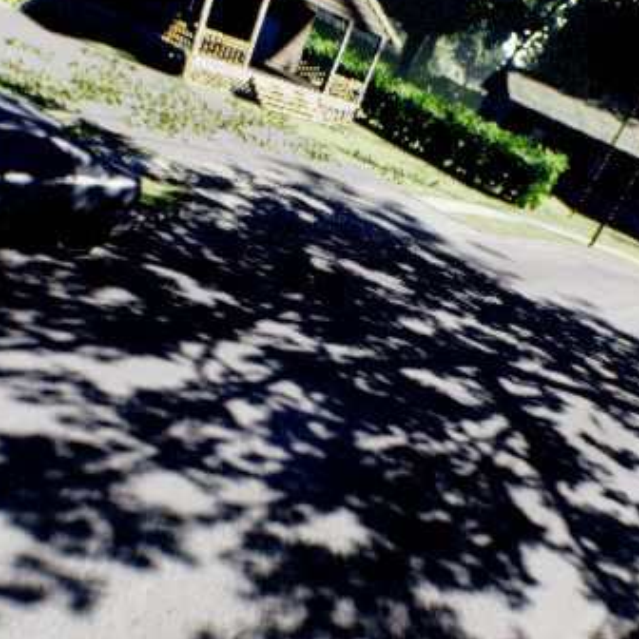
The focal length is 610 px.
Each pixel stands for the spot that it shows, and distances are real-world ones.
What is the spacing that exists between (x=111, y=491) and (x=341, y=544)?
209 cm

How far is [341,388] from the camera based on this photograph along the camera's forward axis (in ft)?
26.3

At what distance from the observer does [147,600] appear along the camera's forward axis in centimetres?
446

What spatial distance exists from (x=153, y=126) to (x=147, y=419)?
1180cm

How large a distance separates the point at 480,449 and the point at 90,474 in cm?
494

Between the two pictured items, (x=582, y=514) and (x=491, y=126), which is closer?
(x=582, y=514)

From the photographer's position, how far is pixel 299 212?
556 inches

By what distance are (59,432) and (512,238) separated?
18.6m

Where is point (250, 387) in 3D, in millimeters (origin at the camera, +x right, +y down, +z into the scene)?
(-808, 784, 7261)

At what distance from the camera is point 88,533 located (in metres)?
4.75

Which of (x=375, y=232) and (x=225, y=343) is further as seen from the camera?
(x=375, y=232)

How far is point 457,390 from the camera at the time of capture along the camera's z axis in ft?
30.4

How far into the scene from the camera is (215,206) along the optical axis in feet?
40.3

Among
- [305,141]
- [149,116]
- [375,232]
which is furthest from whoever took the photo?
[305,141]

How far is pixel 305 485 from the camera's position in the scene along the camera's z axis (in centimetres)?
613

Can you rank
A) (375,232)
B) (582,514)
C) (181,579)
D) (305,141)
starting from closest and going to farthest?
(181,579) < (582,514) < (375,232) < (305,141)

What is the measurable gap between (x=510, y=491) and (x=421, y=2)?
78.9 m

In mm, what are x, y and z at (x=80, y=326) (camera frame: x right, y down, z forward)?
(-2704, 60, 7054)

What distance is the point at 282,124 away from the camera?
928 inches

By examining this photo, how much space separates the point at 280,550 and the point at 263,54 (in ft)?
99.1

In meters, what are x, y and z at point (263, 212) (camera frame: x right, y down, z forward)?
(-1.19, -2.34, 13.13)

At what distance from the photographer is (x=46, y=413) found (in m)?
5.67

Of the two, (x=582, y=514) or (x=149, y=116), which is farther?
(x=149, y=116)
